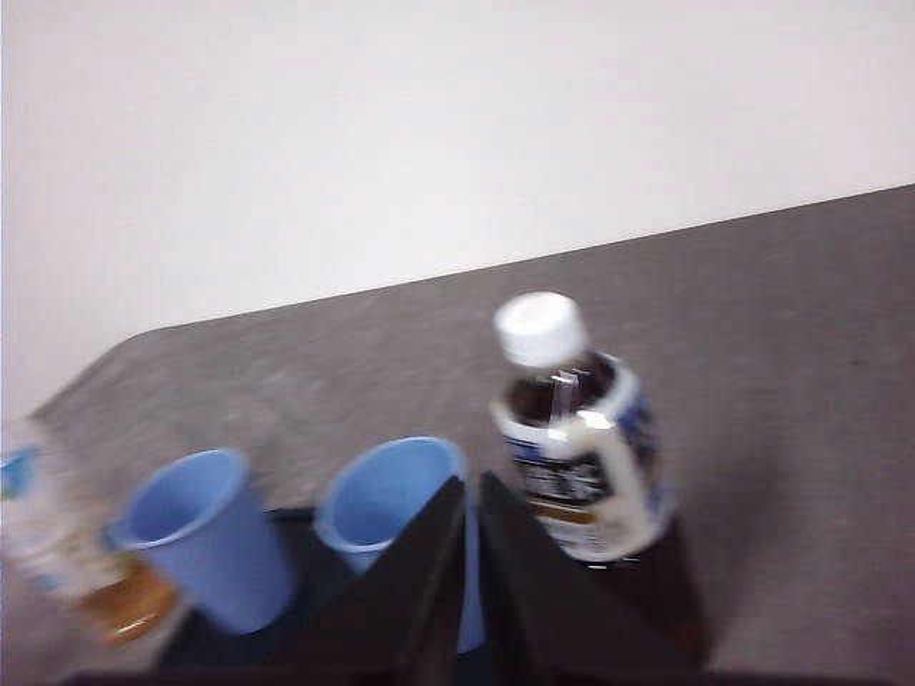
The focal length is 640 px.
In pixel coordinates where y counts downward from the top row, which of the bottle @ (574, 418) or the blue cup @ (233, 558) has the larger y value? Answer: the blue cup
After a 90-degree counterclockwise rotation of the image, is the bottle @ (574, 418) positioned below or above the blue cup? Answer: above
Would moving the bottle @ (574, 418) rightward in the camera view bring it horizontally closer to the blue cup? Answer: no
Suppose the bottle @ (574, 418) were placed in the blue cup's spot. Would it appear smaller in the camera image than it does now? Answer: yes
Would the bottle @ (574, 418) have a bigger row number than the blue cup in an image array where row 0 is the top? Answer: no
